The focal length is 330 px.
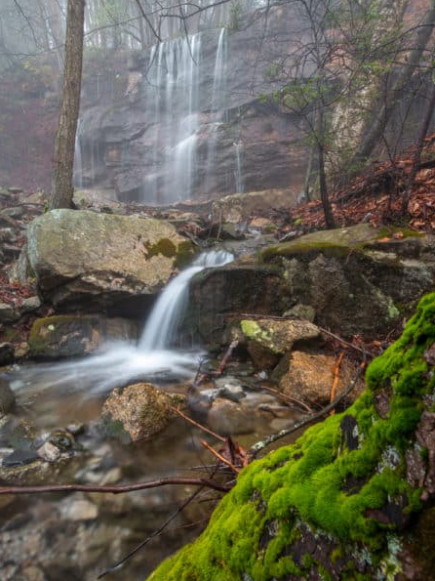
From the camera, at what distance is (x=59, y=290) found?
18.7 ft

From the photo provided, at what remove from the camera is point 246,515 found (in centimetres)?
107

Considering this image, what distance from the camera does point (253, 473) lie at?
3.93 feet

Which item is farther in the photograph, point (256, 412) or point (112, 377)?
point (112, 377)

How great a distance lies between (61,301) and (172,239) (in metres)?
2.44

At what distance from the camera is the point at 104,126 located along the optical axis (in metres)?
19.1

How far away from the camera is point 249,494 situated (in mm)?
1135

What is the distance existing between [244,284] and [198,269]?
1.64 meters

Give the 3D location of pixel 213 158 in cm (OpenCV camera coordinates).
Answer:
(-20, -610, 1514)

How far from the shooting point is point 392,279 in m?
4.13

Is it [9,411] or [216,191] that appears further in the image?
[216,191]

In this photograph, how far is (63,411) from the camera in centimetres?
382

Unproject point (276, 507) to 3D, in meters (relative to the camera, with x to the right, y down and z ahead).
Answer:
(0.17, 0.62, 0.94)

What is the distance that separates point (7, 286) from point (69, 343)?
84.2 inches

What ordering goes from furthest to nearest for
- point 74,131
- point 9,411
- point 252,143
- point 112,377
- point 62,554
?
1. point 252,143
2. point 74,131
3. point 112,377
4. point 9,411
5. point 62,554

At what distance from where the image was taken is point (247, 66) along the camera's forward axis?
16.0 m

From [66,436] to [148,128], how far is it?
731 inches

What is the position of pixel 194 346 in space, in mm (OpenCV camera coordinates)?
(-412, 1001, 5875)

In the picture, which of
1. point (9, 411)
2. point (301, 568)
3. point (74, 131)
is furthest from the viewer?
point (74, 131)

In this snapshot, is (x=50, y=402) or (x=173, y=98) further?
(x=173, y=98)

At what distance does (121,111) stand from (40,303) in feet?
57.7

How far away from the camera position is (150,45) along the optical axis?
21.4 m

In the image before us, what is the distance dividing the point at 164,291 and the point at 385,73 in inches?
201
